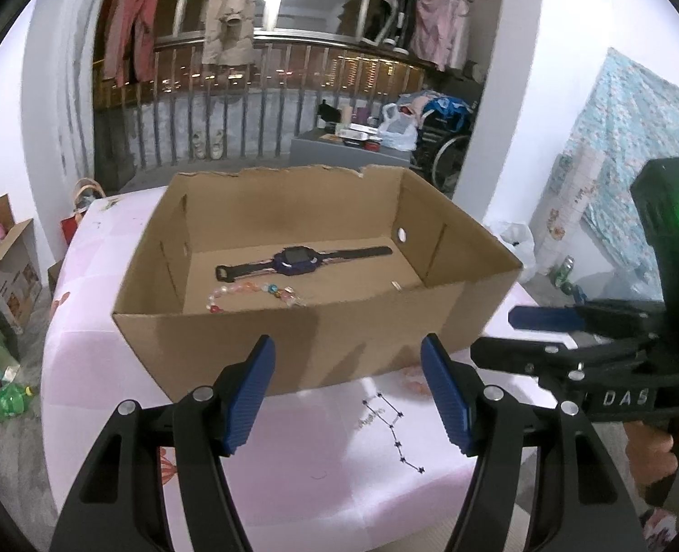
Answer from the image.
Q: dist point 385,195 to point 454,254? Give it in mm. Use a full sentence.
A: The straight-line distance between point 385,195 and point 454,254 is 134 mm.
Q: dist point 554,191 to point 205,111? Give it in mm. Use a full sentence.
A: The straight-line distance between point 554,191 and point 205,111 is 2458 mm.
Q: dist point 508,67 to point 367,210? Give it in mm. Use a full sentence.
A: The straight-line distance between point 508,67 and point 367,210 is 1283 mm.
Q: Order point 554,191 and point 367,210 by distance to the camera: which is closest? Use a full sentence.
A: In the depth comparison of point 554,191 and point 367,210, the closer one is point 367,210.
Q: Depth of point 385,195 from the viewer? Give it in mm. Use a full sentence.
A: The z-distance from the camera to point 385,195 is 365 mm.
